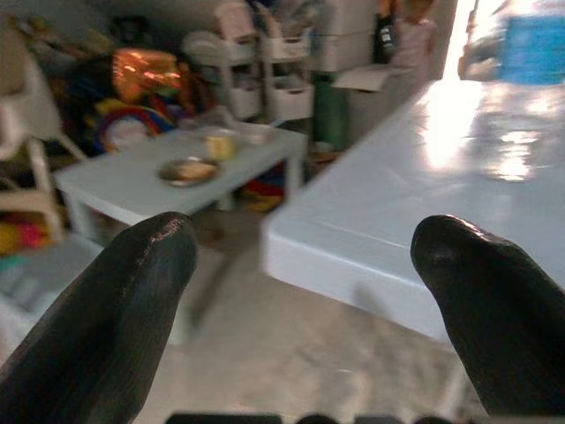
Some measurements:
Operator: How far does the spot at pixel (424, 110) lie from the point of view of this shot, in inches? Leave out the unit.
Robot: 25.2
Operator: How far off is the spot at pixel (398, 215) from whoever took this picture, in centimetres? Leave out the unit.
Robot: 32.9
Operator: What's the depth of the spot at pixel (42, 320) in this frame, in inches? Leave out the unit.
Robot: 2.4
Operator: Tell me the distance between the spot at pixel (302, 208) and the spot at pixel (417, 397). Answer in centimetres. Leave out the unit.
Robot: 83.0
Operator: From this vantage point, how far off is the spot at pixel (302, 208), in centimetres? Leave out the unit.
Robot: 34.1
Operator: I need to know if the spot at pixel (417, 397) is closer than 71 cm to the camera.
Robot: no
